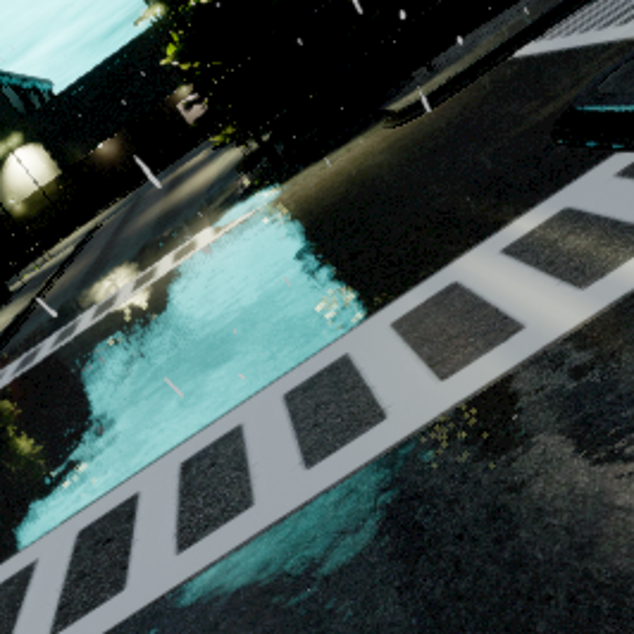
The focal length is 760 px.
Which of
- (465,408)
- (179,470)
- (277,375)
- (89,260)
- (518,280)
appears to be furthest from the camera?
(89,260)

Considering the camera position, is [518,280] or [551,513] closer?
[551,513]

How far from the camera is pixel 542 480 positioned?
4.76 meters

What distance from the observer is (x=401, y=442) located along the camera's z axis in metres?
6.10

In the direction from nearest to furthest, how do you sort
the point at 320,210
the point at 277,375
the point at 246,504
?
the point at 246,504, the point at 277,375, the point at 320,210

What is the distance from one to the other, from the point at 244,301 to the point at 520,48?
940 cm

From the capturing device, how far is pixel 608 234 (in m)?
7.17

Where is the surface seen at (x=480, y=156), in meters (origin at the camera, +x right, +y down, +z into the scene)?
(2.49, -2.44, 12.06)

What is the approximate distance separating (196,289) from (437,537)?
39.2 feet

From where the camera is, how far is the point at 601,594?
377cm

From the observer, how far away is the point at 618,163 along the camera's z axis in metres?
8.53

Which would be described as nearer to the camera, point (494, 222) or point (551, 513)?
point (551, 513)

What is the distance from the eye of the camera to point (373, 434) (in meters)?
6.47

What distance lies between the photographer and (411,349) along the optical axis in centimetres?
750

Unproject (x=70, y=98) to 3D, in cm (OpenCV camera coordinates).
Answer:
(-2332, -2033, 7244)

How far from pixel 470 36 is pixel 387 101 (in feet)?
11.0

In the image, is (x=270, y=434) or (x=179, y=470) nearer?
(x=270, y=434)

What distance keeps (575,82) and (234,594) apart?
1014 cm

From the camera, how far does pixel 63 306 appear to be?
2818 cm

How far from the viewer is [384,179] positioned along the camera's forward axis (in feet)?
47.7

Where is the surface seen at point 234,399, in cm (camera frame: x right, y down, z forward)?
(-101, 101, 915)

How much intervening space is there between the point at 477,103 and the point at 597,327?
10.5m

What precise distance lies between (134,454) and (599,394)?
6.20 meters
